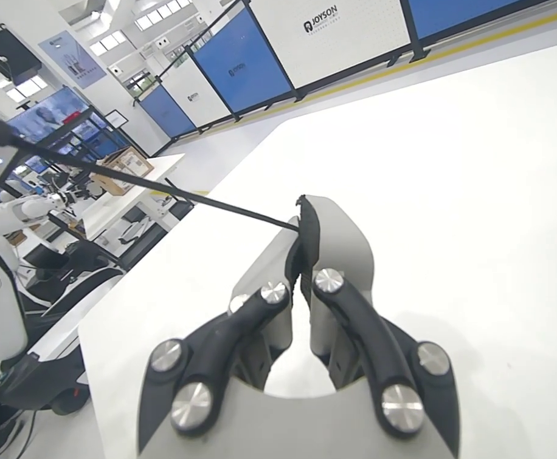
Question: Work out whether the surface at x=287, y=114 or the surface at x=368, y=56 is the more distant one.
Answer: The surface at x=287, y=114

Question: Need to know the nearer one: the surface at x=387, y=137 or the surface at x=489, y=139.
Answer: The surface at x=489, y=139

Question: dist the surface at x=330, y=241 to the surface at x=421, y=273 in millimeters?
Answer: ~136 millimeters

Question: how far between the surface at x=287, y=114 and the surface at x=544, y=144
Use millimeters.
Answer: ~2785 millimeters

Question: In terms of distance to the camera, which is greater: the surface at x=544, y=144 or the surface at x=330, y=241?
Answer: The surface at x=544, y=144

